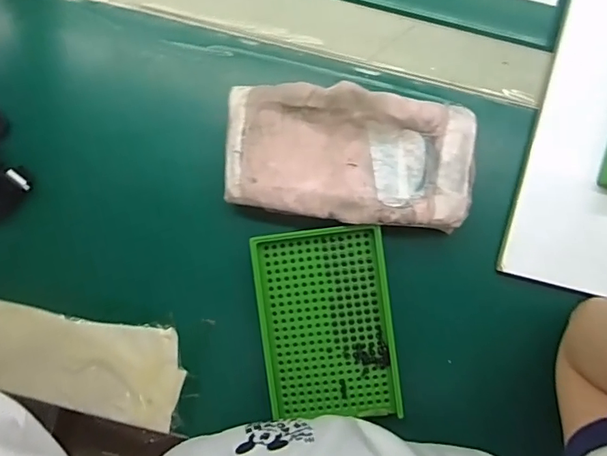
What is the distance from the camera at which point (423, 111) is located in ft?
1.08

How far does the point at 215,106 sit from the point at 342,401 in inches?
9.11

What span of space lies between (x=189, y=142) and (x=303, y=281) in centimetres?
13.2

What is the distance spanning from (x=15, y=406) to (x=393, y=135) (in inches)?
10.59

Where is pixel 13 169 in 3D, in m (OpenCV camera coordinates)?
(-0.210, -0.042, 0.363)

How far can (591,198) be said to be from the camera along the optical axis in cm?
35.2

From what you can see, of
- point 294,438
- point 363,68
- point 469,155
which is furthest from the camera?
point 363,68

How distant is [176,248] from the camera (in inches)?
14.76

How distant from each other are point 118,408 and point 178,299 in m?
0.09

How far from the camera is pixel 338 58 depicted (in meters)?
0.37

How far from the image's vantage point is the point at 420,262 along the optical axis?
0.37 metres

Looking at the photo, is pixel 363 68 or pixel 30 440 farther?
pixel 363 68

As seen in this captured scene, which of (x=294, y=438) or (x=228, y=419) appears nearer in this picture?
(x=294, y=438)

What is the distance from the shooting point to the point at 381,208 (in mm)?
332

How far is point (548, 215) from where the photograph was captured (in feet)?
1.17

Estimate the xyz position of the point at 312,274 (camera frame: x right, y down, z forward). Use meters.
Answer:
(0.007, 0.033, 0.357)

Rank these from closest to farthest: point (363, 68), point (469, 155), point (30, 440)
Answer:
1. point (30, 440)
2. point (469, 155)
3. point (363, 68)

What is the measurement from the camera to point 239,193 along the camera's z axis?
0.34m

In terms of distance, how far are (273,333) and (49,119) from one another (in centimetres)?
23.0

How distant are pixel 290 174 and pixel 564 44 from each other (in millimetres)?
213

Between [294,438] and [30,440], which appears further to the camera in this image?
[294,438]

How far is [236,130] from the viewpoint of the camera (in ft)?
1.10

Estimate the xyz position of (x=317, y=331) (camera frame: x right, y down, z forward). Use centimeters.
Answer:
(1.0, 7.4, 35.9)
